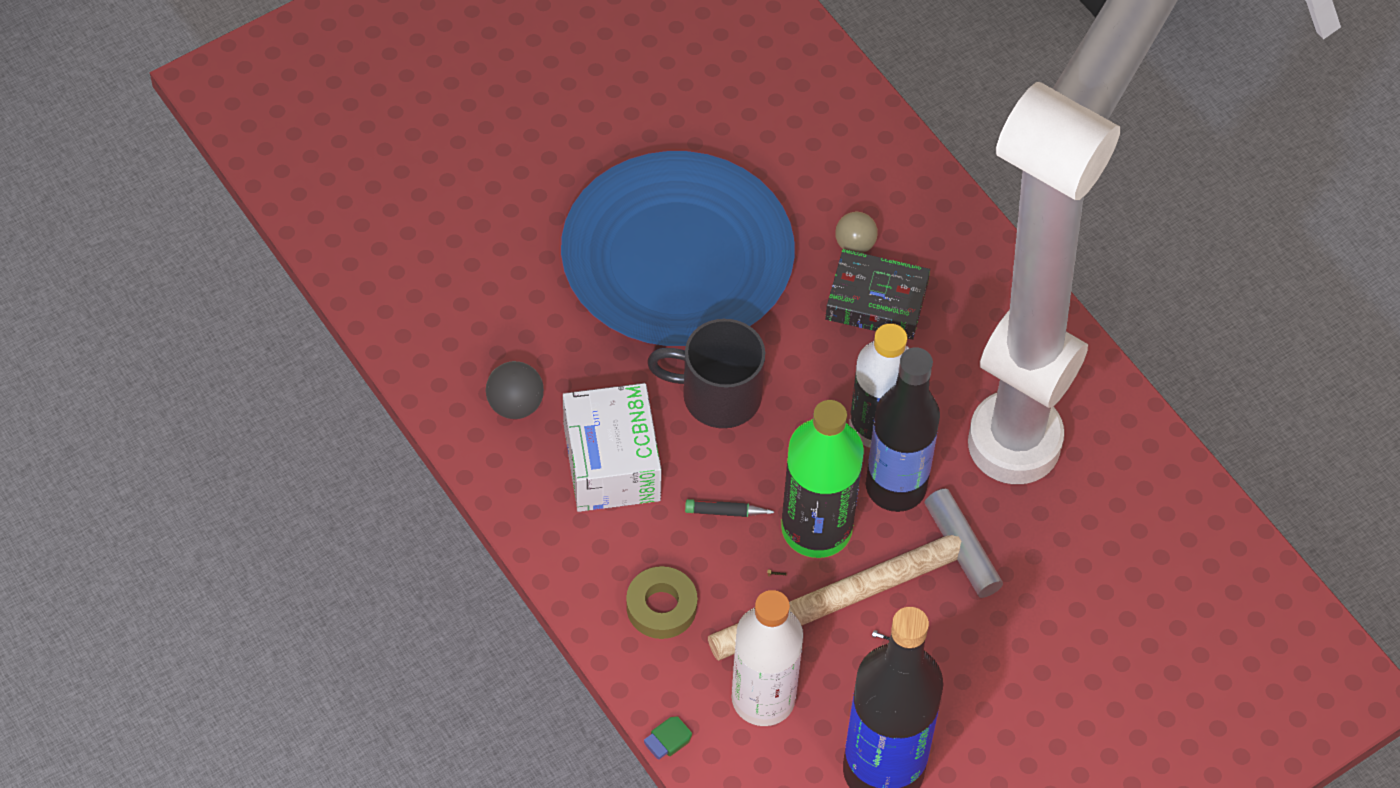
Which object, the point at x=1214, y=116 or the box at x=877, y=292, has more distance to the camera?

The point at x=1214, y=116.

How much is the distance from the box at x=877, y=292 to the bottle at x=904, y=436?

Roughly 0.26 m.

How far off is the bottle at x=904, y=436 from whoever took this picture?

Roughly 2.83 m.

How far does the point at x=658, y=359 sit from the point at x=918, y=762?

Roughly 0.49 m.

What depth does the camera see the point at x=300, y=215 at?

Roughly 3.11 m.

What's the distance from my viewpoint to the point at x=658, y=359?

Roughly 2.97 m.

